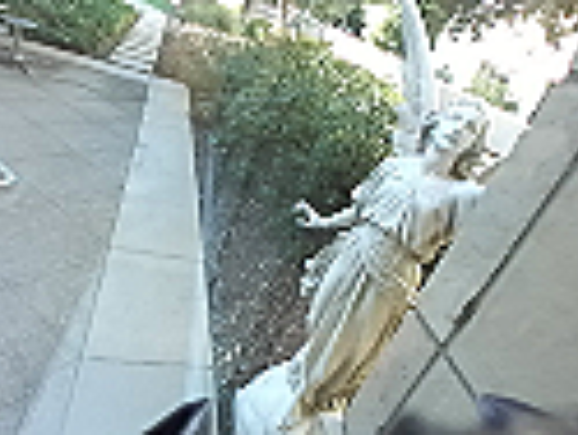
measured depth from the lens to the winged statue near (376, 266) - 0.96 m
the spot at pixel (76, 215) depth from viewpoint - 2.00 m
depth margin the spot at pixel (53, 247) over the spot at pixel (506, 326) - 1.29 m
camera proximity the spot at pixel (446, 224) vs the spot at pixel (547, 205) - the spot at pixel (547, 205)
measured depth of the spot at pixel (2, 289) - 1.55 m
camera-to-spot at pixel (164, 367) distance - 1.50 m
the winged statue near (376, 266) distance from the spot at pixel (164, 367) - 0.96 m
